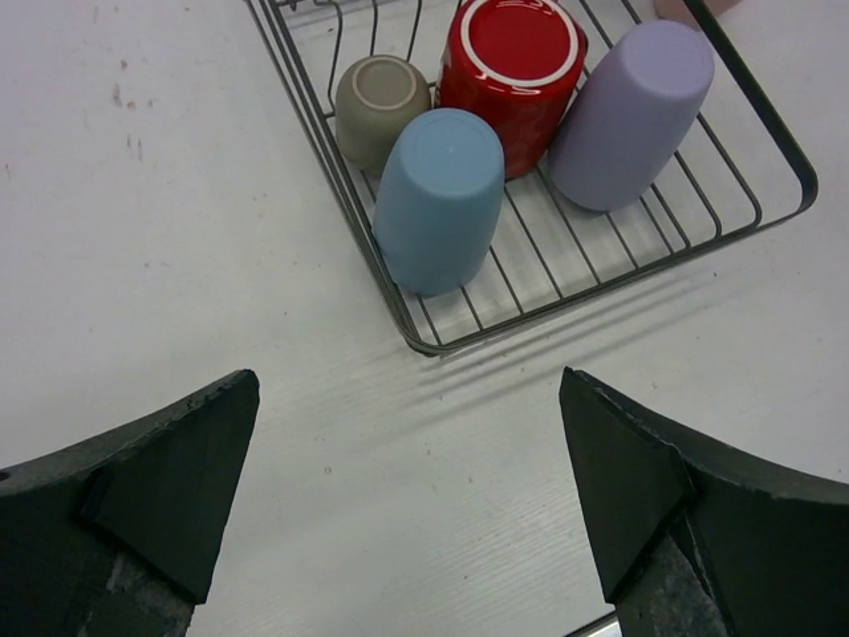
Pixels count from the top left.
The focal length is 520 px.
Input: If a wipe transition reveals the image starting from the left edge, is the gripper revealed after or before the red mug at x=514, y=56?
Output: Before
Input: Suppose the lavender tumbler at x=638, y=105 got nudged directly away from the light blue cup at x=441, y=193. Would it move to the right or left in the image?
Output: Right
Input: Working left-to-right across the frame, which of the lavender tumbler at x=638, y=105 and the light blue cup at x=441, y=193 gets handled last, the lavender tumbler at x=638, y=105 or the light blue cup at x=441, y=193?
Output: The lavender tumbler
